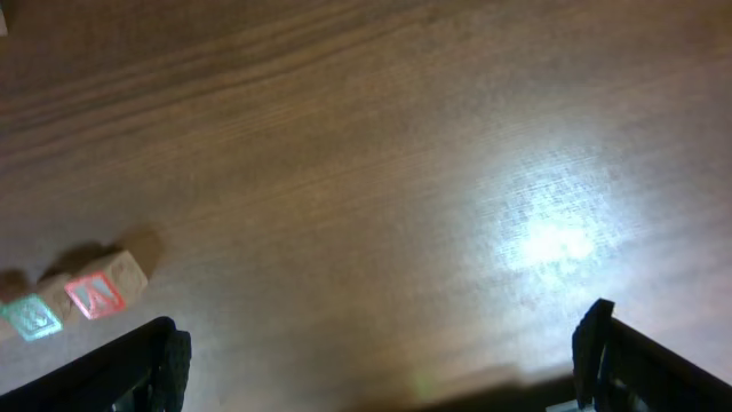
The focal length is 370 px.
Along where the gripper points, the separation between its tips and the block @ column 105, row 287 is 12.4cm.
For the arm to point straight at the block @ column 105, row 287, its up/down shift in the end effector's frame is 7.9cm down.
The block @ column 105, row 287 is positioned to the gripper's left.
